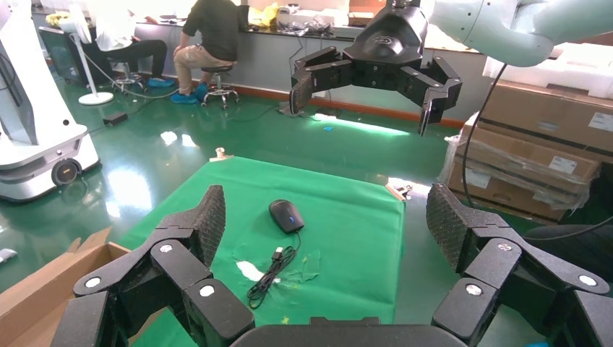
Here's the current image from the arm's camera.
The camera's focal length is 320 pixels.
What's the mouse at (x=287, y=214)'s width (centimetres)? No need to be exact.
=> about 6 cm
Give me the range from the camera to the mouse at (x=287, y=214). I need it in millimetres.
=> about 708 mm
